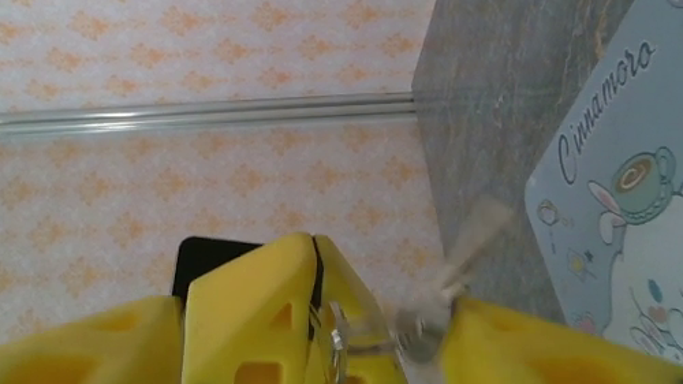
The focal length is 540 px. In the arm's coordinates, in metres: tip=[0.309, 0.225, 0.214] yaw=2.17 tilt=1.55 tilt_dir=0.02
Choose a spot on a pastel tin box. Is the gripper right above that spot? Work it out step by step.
Pastel tin box: at (635, 187)
Where the gripper would land: right of the picture
Gap right in the picture: about -0.018 m
Gap up in the picture: about -0.099 m
Picture right, in the arm's axes = (cos(yaw), sin(yaw)) = (cos(2.17), sin(2.17)) = (-0.564, 0.826)
Picture up, in the arm's axes = (-sin(yaw), cos(yaw)) = (-0.826, -0.564)
Move = gap right * picture right + gap up * picture up = -0.018 * (-0.564, 0.826) + (-0.099) * (-0.826, -0.564) = (0.092, 0.041) m
Target = tip + move = (0.309, 0.225) + (0.092, 0.041) = (0.401, 0.266) m
Length of the move = sqrt(0.092^2 + 0.041^2) = 0.101 m
Lined up (within 0.02 m)? 0.101 >= 0.02, so no
